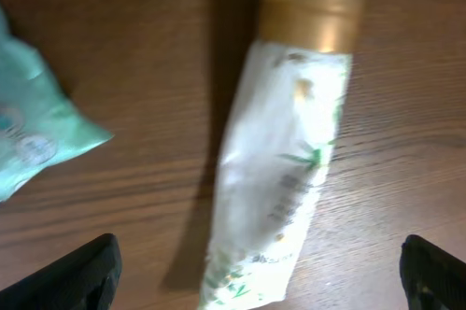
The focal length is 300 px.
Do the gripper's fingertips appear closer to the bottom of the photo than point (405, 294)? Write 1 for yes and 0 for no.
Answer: 0.
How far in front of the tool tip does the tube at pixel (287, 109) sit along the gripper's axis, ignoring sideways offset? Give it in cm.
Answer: 7.2 cm or so.
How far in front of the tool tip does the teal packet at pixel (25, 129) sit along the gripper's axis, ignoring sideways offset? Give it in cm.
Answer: 5.4 cm or so.
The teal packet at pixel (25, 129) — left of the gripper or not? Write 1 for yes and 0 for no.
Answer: 1
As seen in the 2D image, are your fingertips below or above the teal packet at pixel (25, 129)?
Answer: The fingertips appear below the teal packet at pixel (25, 129) in the 2D image.
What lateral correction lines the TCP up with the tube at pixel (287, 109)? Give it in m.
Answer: Should be 0.015 m right.
